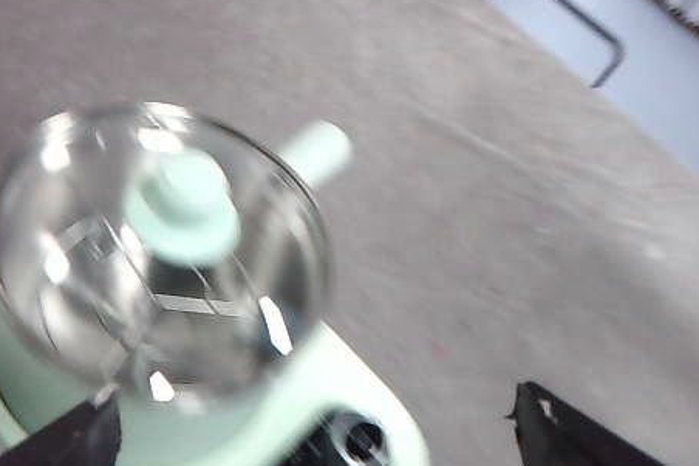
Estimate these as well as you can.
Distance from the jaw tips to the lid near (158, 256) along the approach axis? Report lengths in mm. 192
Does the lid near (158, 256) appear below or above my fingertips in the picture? above
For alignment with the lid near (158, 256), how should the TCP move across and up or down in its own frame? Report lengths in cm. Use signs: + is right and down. [-7, 5]
